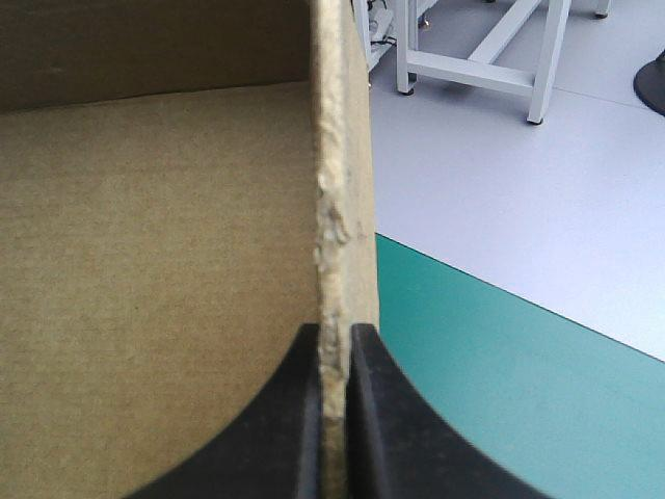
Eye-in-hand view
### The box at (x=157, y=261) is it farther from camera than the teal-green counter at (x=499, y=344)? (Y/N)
N

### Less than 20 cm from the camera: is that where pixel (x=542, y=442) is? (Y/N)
N

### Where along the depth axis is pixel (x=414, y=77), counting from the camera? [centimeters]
246.8 cm

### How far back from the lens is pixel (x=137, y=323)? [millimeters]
213 mm

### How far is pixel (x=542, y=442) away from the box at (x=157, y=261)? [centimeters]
40.2 cm

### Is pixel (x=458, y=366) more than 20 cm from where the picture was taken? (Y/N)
Y

